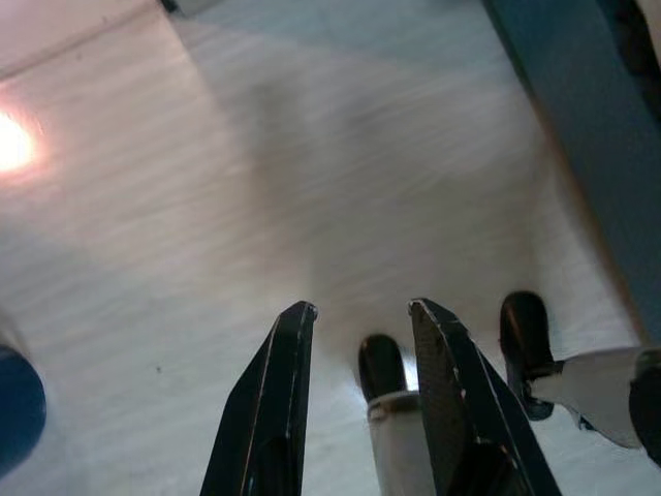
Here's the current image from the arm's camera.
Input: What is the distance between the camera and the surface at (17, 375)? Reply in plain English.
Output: 632 millimetres or so.
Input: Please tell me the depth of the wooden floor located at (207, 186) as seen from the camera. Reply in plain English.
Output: 677 millimetres or so.
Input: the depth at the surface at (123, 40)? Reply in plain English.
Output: Approximately 721 millimetres.
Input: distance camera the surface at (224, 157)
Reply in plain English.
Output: Approximately 681 millimetres.
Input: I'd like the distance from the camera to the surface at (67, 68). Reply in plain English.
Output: Its depth is about 715 millimetres.
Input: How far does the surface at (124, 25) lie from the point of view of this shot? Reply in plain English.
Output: The camera is 725 millimetres from the surface at (124, 25).
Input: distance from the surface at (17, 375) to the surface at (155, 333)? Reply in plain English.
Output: Around 208 millimetres.
